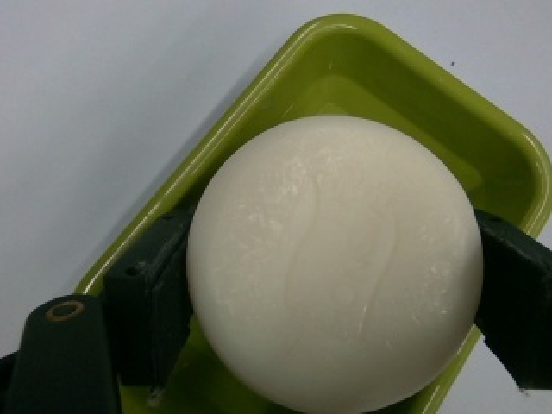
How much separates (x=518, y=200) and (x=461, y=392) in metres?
0.072

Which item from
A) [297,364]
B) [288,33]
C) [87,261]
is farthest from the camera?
[288,33]

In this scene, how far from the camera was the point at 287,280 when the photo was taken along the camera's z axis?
0.239 feet

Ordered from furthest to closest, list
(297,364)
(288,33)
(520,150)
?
(288,33), (520,150), (297,364)

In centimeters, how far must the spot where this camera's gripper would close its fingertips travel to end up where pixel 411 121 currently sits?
5.4

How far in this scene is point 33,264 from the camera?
13.5 centimetres

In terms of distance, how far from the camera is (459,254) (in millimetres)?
74

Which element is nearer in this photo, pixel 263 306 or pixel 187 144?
pixel 263 306

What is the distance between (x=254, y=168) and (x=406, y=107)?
0.075 meters

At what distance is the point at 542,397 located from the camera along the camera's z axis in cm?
13.2

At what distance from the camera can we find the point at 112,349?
0.070 m

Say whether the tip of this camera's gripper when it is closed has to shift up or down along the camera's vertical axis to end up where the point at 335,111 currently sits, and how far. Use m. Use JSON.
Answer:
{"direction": "up", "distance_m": 0.043}

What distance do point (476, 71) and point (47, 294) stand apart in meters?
0.190

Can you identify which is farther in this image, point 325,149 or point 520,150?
point 520,150

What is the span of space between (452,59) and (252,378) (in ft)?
0.501

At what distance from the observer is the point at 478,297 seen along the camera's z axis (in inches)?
3.01

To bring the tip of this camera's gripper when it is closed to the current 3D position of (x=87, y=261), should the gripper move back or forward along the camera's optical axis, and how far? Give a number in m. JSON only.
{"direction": "forward", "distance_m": 0.024}

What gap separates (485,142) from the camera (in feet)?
0.388

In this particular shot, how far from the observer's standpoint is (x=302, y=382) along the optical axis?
7.1 cm

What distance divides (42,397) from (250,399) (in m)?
0.084

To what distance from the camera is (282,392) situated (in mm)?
72

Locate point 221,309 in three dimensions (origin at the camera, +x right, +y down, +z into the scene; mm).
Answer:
(-10, 20, 73)

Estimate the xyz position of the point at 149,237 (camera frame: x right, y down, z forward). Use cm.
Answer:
(-2.6, 0.6, 8.0)

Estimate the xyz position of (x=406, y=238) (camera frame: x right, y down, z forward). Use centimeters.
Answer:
(2.6, 0.6, 7.3)

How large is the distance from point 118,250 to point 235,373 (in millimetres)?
36

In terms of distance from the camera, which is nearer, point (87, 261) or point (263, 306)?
point (263, 306)

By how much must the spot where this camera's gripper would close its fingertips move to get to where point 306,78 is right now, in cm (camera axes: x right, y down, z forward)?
(-0.5, -5.1, 1.4)
